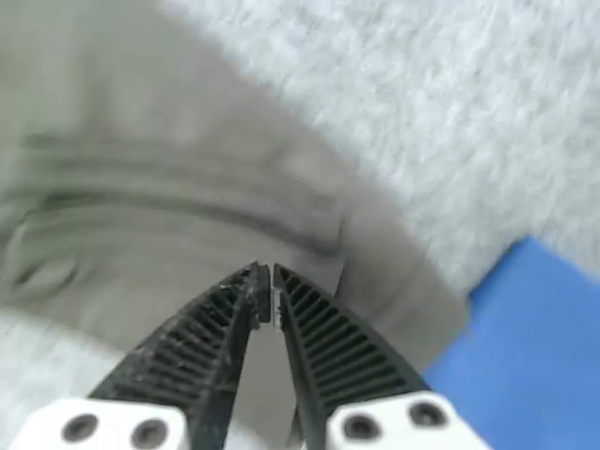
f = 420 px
the blue shirt at [530, 328] z distance from camera ... 6.2 in.
the olive shirt at [141, 206] depth from viewpoint ... 6.1 in.
depth at the spot at [490, 349] ... 6.4 in.
the spot at [281, 204] distance from viewpoint ... 6.1 in.
distance from the spot at [103, 126] to the blue shirt at [530, 328] ... 6.7 in.
the spot at [547, 17] camera depth ... 5.2 in.
the spot at [72, 46] camera range ... 5.3 in.
